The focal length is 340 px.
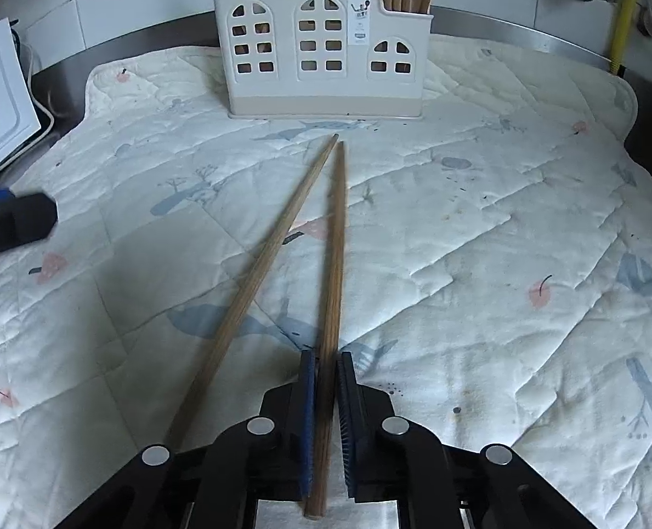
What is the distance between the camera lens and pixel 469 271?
0.518ft

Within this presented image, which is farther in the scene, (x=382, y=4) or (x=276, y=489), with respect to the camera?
(x=382, y=4)

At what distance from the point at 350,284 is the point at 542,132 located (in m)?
0.305

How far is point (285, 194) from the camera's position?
8.05 inches

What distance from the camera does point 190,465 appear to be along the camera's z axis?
0.213 ft

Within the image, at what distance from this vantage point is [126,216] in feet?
0.650

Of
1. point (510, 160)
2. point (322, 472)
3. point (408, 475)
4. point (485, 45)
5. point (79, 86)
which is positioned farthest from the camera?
point (79, 86)

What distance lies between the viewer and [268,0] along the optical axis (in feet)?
0.707

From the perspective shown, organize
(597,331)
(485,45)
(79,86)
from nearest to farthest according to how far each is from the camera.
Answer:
(597,331), (485,45), (79,86)

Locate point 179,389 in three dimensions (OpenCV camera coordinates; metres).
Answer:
(-0.058, 0.049, 0.119)

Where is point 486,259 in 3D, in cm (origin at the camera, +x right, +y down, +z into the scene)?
(8.4, -0.3, 16.3)

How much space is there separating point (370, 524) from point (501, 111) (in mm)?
397

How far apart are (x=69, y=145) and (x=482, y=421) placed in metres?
0.489

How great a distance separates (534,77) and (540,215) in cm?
22.9

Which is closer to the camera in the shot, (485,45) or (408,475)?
(408,475)

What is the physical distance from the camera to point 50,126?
1.380ft

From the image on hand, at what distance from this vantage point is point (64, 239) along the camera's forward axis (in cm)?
18.7

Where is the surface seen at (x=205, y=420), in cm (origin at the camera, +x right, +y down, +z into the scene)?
(-4.5, 5.8, 11.0)

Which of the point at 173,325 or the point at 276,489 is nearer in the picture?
the point at 276,489

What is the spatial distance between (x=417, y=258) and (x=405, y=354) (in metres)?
0.055

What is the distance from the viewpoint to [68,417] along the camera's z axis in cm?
10.4

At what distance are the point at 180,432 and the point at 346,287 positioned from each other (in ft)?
0.309

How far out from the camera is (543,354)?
0.123 m
